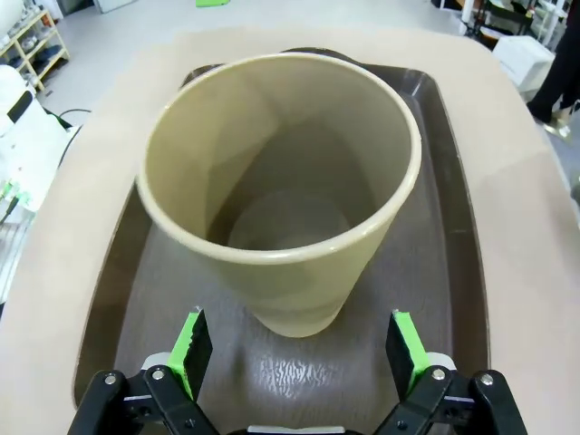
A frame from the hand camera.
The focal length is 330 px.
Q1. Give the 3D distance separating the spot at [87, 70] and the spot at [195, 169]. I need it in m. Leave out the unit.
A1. 2.843

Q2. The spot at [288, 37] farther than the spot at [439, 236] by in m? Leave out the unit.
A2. 0.170

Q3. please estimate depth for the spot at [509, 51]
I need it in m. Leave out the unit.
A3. 1.516

